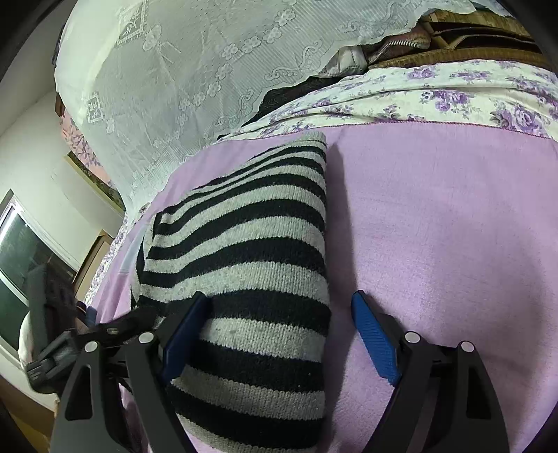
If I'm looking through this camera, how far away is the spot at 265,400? It's about 6.9 cm away.
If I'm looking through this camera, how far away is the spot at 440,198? It's about 10.6 cm away.
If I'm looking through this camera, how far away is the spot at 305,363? It's about 8.1 cm away.
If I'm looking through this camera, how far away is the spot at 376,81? It's about 21.9 cm away.
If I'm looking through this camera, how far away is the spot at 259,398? It's about 7.0 cm away.
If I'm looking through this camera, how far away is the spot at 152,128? It's about 59.6 cm away.
